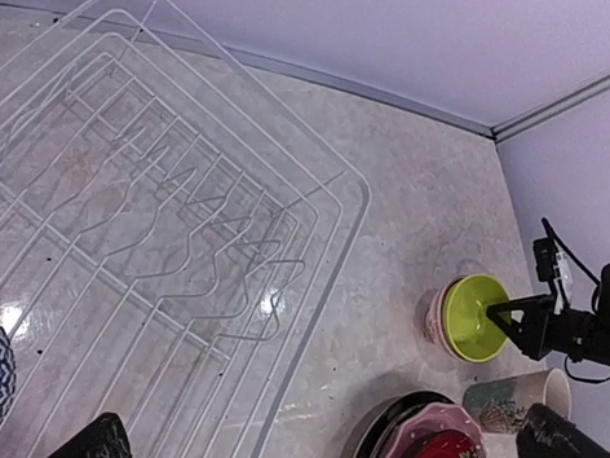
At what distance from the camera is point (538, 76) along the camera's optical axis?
2.409 ft

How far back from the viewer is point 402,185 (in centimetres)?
65.9

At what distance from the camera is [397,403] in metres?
0.476

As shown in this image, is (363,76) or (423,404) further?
(363,76)

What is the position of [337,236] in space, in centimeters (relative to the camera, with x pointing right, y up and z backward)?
(4.0, -0.9, -55.1)

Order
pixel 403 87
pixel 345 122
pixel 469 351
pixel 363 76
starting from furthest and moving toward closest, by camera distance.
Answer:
1. pixel 403 87
2. pixel 363 76
3. pixel 345 122
4. pixel 469 351

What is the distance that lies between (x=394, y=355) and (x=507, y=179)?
1.972 feet

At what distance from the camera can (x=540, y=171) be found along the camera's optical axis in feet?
2.942

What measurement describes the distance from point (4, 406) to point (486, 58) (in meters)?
0.758

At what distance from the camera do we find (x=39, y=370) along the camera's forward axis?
1.031 ft

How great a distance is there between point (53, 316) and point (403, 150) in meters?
0.540

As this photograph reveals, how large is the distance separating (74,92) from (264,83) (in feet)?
0.789

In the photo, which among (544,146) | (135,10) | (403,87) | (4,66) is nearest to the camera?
(4,66)

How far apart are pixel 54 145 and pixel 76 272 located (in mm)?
119

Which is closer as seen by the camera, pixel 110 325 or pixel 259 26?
pixel 110 325

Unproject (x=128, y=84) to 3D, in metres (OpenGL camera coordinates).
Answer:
(-0.185, 0.149, -0.437)

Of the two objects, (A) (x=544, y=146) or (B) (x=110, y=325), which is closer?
(B) (x=110, y=325)

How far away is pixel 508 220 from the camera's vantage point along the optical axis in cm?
83.9

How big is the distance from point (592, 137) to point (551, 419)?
92.5cm

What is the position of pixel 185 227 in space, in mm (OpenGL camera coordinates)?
(-116, 2, -434)

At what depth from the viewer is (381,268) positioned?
581 mm

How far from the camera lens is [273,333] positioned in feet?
1.502

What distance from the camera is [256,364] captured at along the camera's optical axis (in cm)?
43.7
